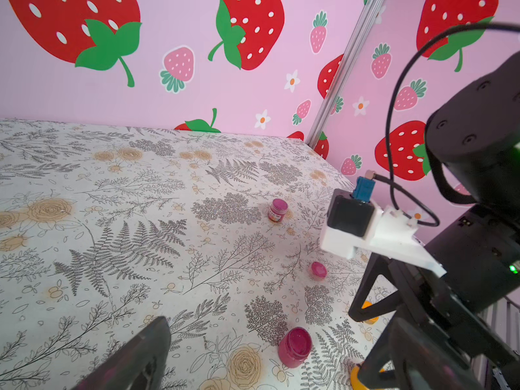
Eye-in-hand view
Query: First claim: the magenta lid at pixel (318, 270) is not nearer the camera than the paint jar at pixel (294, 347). Second claim: the paint jar is not nearer the camera than the magenta lid. Which is mistaken, the second claim or the first claim? Format: JSON
Result: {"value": "the second claim"}
Query: Which of the magenta lid or the paint jar leaves more empty space between itself and the bottom of the image? Format: JSON
Result: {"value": "the magenta lid"}
